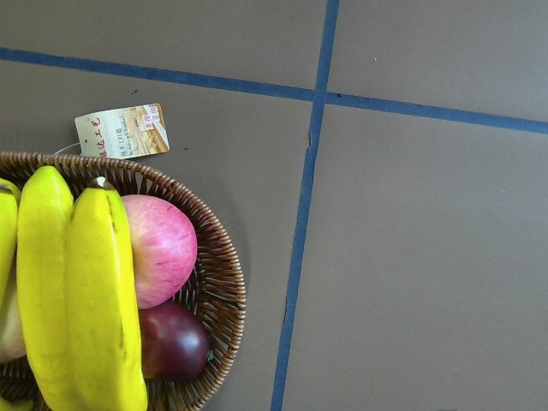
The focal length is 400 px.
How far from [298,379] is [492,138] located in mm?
277

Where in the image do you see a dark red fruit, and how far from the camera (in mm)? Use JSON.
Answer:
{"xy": [171, 342], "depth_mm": 293}

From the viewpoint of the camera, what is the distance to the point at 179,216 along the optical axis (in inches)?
11.38

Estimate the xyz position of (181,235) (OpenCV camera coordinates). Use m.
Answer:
(-0.066, 0.022, 0.282)

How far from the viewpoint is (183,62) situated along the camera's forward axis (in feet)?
1.117

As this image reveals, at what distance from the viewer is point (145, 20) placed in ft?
1.109

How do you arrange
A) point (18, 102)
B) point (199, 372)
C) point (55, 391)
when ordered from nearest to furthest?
1. point (55, 391)
2. point (199, 372)
3. point (18, 102)

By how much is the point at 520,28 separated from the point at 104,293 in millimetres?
391

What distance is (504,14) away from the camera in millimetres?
342

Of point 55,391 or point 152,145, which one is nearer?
point 55,391

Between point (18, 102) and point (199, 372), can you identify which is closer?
point (199, 372)

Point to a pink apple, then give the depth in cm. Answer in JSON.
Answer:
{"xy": [159, 249], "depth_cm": 26.7}

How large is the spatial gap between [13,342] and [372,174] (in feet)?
0.994

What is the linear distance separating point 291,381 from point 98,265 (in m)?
0.215

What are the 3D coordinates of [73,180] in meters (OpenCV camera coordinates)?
(-0.163, -0.019, 0.319)

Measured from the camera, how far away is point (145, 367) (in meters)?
0.292

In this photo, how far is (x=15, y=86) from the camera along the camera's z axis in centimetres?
34.0

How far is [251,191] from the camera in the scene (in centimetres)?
34.8

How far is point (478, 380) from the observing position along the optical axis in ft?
1.193
